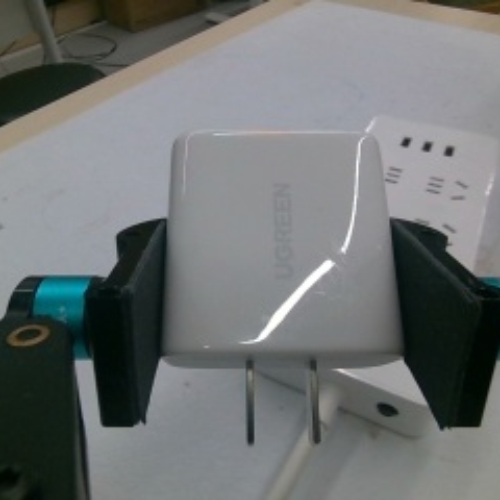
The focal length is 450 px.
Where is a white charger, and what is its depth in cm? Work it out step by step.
Pixel: (282, 288)
Edges: (165, 286), (394, 286)
Apparent size = 394 − 165 = 229 px
True size ≈ 4.7 cm
Depth = focal length × true size / apparent size = 450 × 4.7 / 229 = 9.2 cm
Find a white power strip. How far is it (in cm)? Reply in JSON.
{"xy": [438, 161], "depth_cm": 29.1}
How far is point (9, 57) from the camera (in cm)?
217.0
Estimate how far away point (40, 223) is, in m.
0.317
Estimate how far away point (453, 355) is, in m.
0.075
